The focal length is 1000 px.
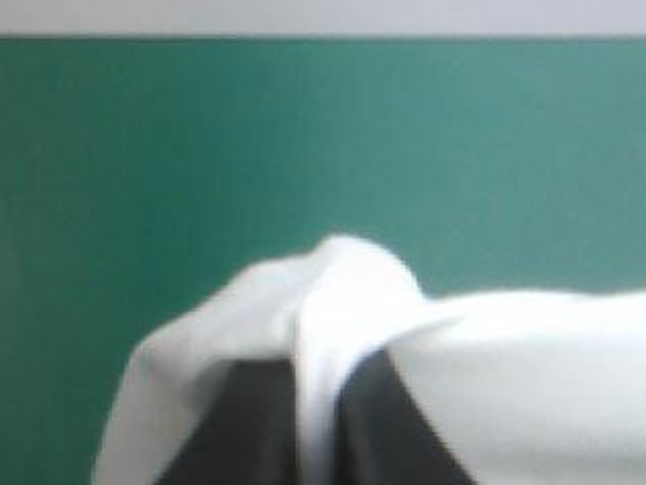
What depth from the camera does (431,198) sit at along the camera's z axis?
538 mm

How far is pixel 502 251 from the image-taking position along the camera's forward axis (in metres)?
0.52

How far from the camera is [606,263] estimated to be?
521mm

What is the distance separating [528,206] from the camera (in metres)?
0.54

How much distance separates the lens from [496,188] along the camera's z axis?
21.26 inches

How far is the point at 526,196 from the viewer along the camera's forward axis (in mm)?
538

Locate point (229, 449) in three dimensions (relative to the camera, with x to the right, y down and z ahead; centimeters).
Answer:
(-0.8, 1.8, 9.1)

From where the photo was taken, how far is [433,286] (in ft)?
1.68

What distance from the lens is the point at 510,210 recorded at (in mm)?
535

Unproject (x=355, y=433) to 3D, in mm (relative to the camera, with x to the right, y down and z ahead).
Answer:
(3, 17, 94)

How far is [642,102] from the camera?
0.56 m
